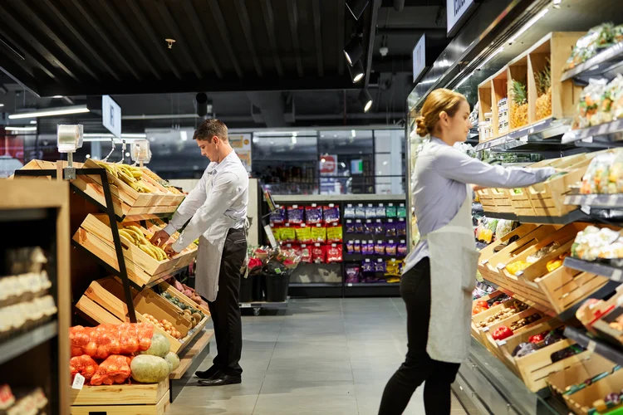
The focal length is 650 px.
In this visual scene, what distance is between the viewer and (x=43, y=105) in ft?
50.0

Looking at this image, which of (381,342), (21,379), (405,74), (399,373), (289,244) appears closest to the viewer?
(21,379)

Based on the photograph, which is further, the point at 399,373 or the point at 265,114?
the point at 265,114

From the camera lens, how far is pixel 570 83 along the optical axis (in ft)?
9.71

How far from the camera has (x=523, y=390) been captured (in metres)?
3.03

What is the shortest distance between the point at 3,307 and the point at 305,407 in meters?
2.79

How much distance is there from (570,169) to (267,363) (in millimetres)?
3357

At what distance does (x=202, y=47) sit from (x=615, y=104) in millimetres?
4050

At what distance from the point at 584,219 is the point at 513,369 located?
825mm

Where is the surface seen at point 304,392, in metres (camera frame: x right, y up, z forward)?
(-0.05, -1.30, 4.57)

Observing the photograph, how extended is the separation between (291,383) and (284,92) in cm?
1172

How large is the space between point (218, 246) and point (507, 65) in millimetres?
2350

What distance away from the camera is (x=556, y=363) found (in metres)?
2.91

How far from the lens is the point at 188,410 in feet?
13.5

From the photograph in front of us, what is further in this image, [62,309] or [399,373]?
[399,373]

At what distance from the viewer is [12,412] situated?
5.69ft

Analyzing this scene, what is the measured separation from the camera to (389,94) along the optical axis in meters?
15.6

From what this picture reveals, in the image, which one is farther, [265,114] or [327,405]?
[265,114]

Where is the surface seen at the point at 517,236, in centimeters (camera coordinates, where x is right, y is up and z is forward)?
(128, -18, 403)

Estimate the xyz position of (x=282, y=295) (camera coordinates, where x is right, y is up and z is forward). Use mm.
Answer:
(-363, -1122, 8219)

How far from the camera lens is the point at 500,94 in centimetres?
405

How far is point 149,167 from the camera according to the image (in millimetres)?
17625

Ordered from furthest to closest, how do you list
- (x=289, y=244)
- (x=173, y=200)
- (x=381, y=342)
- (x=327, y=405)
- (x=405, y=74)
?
(x=405, y=74)
(x=289, y=244)
(x=381, y=342)
(x=173, y=200)
(x=327, y=405)
